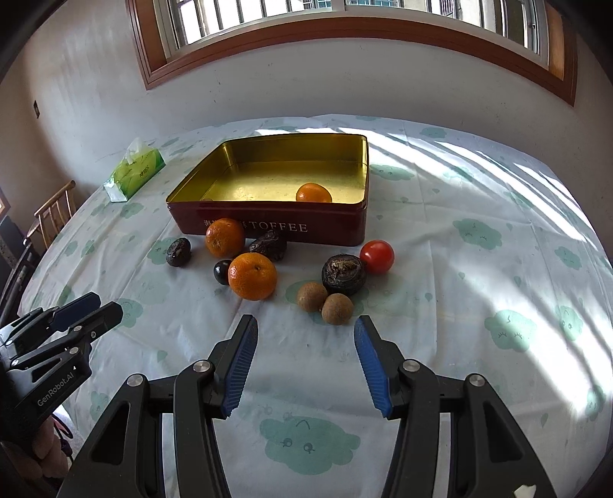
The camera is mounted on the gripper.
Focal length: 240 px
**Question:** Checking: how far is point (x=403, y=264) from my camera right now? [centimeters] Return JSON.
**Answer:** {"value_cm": 21.0}

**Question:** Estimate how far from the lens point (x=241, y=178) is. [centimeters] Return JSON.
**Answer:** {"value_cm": 34.6}

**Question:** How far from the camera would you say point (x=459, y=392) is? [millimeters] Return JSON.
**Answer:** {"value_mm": 61}

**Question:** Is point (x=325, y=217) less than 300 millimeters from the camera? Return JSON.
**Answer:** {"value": true}

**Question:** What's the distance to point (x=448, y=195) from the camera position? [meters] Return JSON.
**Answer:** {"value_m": 0.271}

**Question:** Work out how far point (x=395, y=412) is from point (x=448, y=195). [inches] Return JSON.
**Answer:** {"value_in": 11.9}

